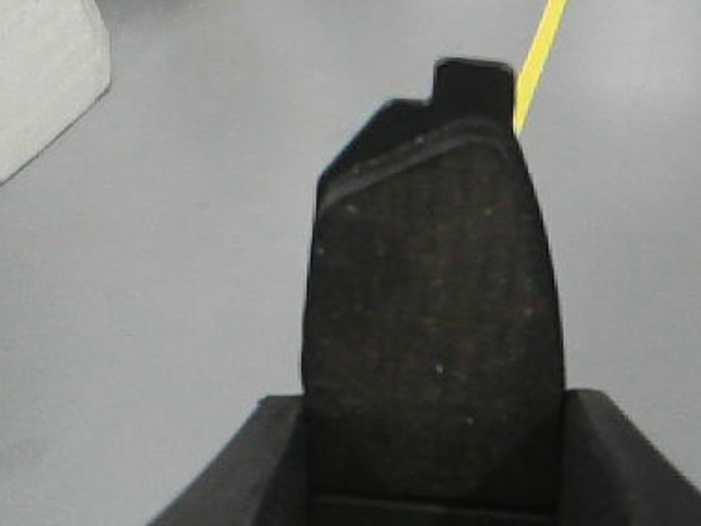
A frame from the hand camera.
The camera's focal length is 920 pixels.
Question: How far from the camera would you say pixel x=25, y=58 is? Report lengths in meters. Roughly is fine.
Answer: That's 2.37 meters.

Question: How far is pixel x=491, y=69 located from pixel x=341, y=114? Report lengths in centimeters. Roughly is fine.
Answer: About 231 centimeters apart.

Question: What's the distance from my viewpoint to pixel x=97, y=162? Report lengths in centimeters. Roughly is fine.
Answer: Approximately 237 centimeters.

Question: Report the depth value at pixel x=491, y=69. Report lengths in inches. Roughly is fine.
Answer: Pixel x=491, y=69 sits about 5 inches away.

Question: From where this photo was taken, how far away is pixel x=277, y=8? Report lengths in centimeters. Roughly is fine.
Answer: Pixel x=277, y=8 sits about 311 centimeters away.

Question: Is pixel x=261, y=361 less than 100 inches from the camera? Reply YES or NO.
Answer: YES

